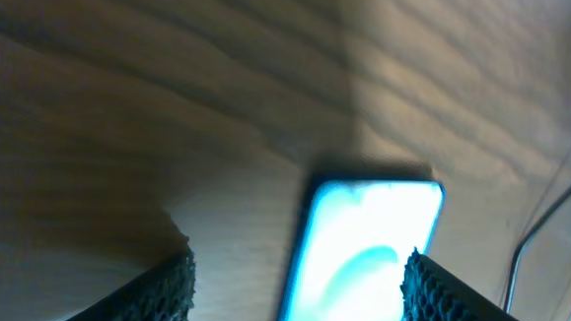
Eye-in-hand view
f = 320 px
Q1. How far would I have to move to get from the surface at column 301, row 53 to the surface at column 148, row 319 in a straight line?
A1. 8.1 centimeters

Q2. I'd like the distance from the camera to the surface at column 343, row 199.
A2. 11.4 centimeters

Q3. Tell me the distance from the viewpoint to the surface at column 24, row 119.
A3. 6.8 centimeters

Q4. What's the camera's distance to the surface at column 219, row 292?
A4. 10.7 centimeters

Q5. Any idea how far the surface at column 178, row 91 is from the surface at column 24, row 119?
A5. 3.2 centimeters

